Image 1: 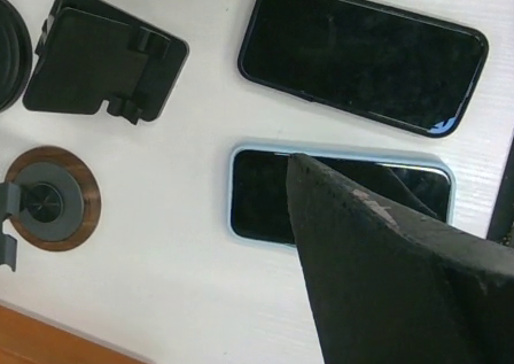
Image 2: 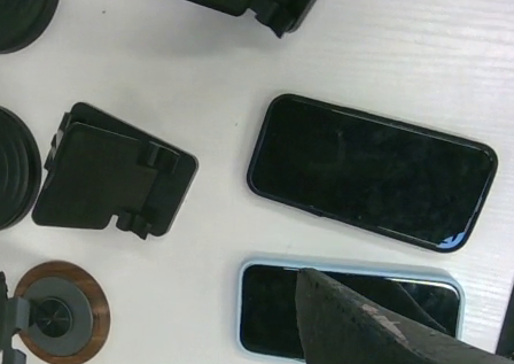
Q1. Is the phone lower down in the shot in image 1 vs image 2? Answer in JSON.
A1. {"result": "no"}

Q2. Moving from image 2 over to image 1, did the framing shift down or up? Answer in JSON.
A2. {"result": "down"}

